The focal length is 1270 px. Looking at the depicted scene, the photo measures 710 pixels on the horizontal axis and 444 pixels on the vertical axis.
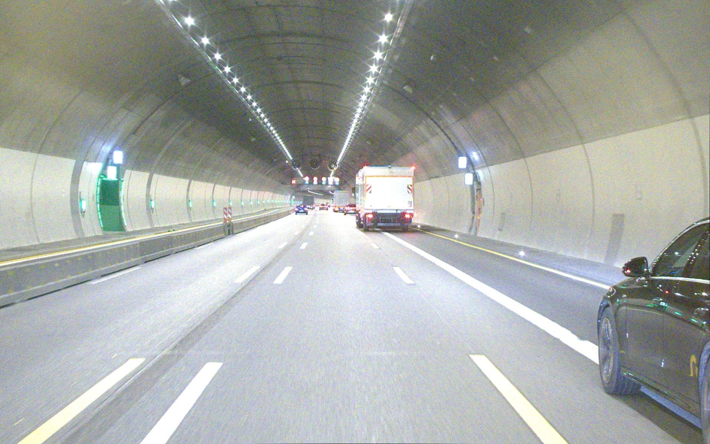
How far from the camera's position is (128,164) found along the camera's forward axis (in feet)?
181

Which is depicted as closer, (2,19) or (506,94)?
(2,19)

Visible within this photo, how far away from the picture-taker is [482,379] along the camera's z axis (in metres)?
11.0

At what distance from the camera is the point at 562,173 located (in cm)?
3859

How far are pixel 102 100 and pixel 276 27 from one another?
7254mm

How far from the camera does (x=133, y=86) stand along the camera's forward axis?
47.3m

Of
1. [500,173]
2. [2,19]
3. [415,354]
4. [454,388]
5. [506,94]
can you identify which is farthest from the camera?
[500,173]

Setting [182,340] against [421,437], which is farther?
[182,340]

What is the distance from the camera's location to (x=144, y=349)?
1269cm

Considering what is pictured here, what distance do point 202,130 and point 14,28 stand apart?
1663 inches

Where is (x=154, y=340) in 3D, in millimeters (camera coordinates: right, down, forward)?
(-2104, 1299, 13470)

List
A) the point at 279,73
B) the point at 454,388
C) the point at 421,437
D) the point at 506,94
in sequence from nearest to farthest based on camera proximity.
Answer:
the point at 421,437 → the point at 454,388 → the point at 506,94 → the point at 279,73

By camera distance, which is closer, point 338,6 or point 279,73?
point 338,6

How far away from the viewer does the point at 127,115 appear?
167 ft

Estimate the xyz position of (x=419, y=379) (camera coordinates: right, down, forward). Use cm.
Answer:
(58, 138, 1092)

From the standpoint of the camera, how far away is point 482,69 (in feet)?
132

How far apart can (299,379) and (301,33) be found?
4054cm

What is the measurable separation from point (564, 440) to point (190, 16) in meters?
33.7

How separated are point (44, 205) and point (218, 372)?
108ft

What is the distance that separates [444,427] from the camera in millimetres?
8597

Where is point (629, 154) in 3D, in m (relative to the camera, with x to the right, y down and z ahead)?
(6.35, -1.44, 29.00)

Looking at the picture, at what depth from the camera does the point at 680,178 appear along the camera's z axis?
991 inches

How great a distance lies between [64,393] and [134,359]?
214 centimetres
